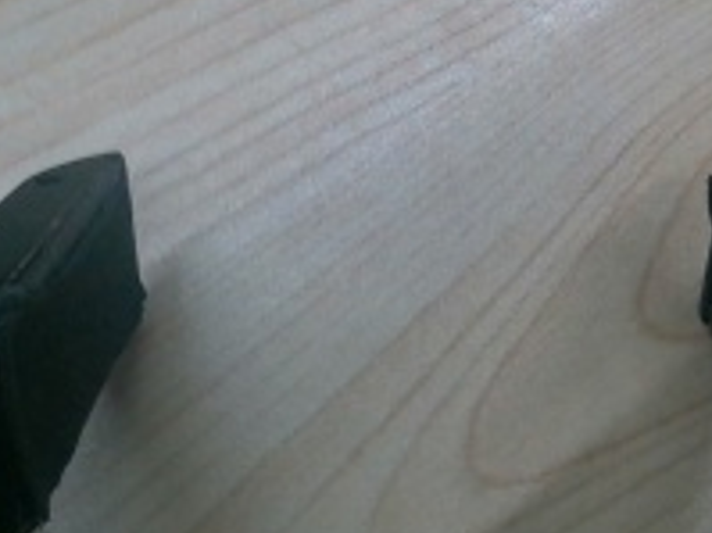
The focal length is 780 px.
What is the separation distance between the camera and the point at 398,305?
0.117 m

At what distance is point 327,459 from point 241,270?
0.031 metres

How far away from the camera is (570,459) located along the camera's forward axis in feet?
0.366

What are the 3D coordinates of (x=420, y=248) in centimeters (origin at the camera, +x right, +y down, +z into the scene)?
(1.0, -0.3, 11.9)

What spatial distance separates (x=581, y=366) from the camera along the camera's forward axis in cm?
11.5

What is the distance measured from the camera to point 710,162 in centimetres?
12.3

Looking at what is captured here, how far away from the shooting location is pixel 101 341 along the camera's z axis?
8.8 cm

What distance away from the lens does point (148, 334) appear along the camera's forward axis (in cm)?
11.6

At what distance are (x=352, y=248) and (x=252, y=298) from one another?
1.7 cm

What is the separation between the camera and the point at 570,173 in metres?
0.123

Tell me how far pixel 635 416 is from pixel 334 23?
0.258 feet

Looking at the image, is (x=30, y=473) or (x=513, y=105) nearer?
(x=30, y=473)

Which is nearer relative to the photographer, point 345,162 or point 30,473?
point 30,473

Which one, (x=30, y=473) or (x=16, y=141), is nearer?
(x=30, y=473)

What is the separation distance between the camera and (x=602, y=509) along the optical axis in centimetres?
11.0

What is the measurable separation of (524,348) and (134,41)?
8.1cm

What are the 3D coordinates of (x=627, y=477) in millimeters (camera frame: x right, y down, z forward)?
(38, 30, 111)

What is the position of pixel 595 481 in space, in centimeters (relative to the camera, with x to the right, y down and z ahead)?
(3.4, 3.0, 11.1)

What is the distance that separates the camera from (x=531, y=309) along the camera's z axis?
117mm

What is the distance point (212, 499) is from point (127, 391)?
20mm
